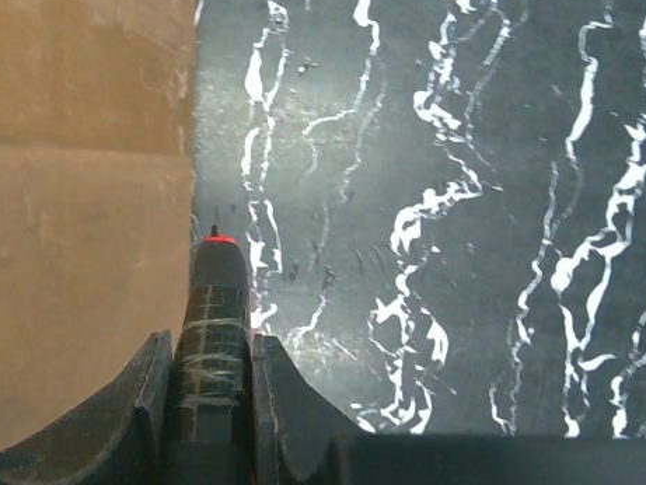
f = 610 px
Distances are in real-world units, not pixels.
Point (308, 198) lies at a distance from point (394, 70) of about 3.5 inches.
The direct distance between point (296, 359) and point (538, 49) works out to 9.2 inches.
The distance between the camera and point (304, 213) comes out to 14.3 inches.
The estimated distance from point (304, 213) to point (614, 53) is 8.2 inches.
From the viewpoint of this photo, point (453, 100) is 14.7 inches away.
The distance between the lens and point (308, 198) is 14.3 inches.
The distance between the lens and point (296, 359) is 14.7 inches.
